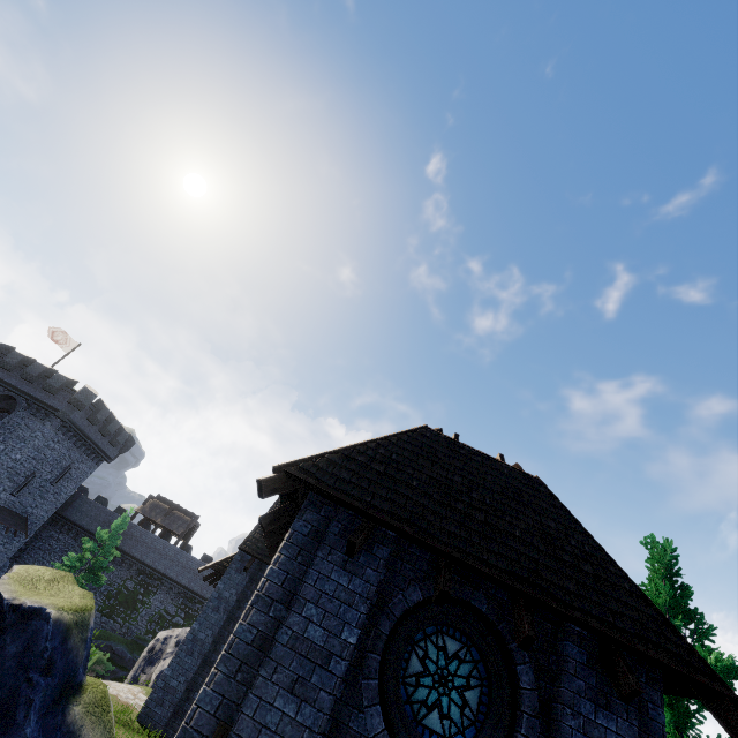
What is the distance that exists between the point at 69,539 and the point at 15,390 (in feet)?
57.1

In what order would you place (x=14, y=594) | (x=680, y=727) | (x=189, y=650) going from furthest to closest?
(x=189, y=650), (x=680, y=727), (x=14, y=594)

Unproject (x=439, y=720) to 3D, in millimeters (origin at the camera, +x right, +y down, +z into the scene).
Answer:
(975, 4828, 5074)

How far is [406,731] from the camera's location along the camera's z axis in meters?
4.84

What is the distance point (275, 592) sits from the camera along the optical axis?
209 inches

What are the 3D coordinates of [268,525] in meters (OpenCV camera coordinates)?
(-1.85, 2.87, 6.78)

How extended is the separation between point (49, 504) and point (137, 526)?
8521 millimetres

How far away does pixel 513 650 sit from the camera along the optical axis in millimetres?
5398

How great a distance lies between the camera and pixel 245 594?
15203 mm

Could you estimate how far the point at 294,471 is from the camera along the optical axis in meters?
5.88

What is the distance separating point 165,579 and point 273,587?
42.8m

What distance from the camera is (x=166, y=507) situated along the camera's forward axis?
4397cm

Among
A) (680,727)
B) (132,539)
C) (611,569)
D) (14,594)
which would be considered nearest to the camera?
(14,594)

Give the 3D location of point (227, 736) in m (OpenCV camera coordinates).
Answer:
(-1.67, 4.33, 4.35)

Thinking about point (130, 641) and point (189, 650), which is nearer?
point (189, 650)

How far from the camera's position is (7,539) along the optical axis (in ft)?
108

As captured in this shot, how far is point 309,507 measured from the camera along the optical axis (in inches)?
239

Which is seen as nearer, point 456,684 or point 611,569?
point 456,684

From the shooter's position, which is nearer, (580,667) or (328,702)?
(328,702)

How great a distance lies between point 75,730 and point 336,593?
3.32 m

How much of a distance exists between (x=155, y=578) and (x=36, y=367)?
23.9 metres

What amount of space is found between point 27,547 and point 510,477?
2036 inches

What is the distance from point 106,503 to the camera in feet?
151
